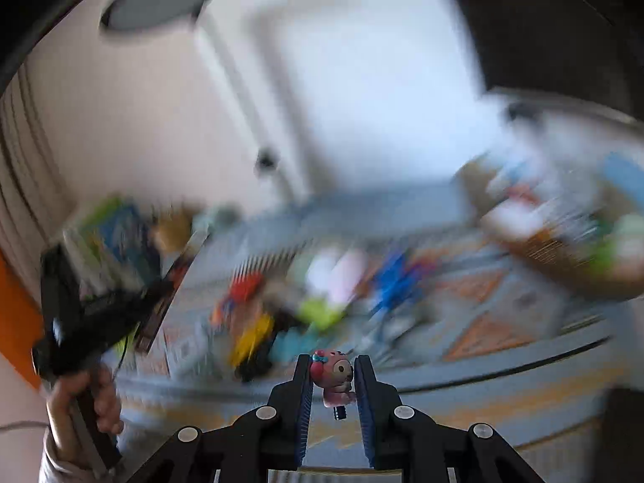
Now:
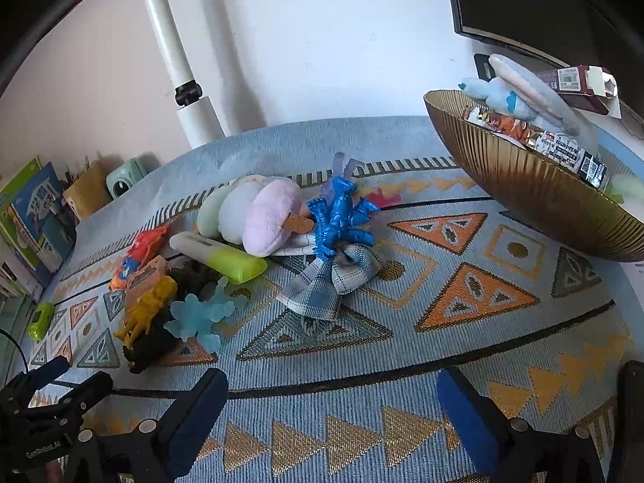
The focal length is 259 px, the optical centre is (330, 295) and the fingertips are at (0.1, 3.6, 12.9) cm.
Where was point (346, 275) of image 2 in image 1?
[398, 323]
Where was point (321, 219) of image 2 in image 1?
[381, 286]
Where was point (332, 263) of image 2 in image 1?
[388, 315]
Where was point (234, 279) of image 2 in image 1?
[320, 326]
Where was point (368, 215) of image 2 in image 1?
[416, 277]
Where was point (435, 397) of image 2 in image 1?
[452, 404]
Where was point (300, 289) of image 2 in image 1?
[366, 333]
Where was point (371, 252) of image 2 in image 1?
[416, 306]
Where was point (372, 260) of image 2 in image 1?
[416, 311]
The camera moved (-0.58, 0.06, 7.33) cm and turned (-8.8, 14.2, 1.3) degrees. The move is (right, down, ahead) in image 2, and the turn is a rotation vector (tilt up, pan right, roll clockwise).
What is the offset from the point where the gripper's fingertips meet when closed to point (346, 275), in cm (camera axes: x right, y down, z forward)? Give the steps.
Same point in image 1: (398, 323)
Lens distortion: too large to triangulate
Depth by eye ≈ 14.4 cm
Right of the camera = (x - centre x) × depth / focal length = (346 - 330) × 14.4 / 259 = 0.9 cm
Down from the camera = (y - centre y) × depth / focal length = (275 - 295) × 14.4 / 259 = -1.1 cm
Offset = (right, down, depth) - fingertips = (0.9, -1.1, 14.4) - (0.1, 3.6, 12.9) = (0.8, -4.7, 1.5) cm
Between the fingers? no
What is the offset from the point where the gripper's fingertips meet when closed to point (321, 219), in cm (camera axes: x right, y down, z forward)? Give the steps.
Same point in image 1: (381, 286)
Lens distortion: too large to triangulate
Depth by eye ≈ 14.3 cm
Right of the camera = (x - centre x) × depth / focal length = (321 - 330) × 14.3 / 259 = -0.5 cm
Down from the camera = (y - centre y) × depth / focal length = (219 - 295) × 14.3 / 259 = -4.2 cm
Offset = (right, down, depth) - fingertips = (-0.5, -4.2, 14.3) - (0.1, 3.6, 12.9) = (-0.6, -7.8, 1.4) cm
Between the fingers? no
